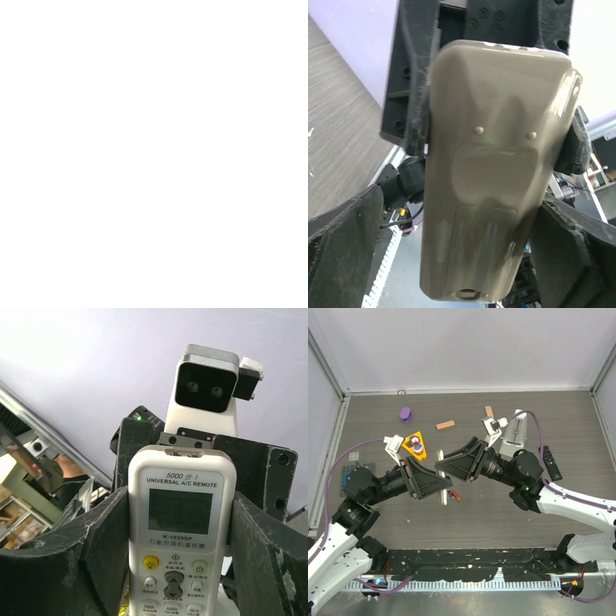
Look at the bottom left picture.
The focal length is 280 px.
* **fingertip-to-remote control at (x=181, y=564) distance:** 3.6 centimetres
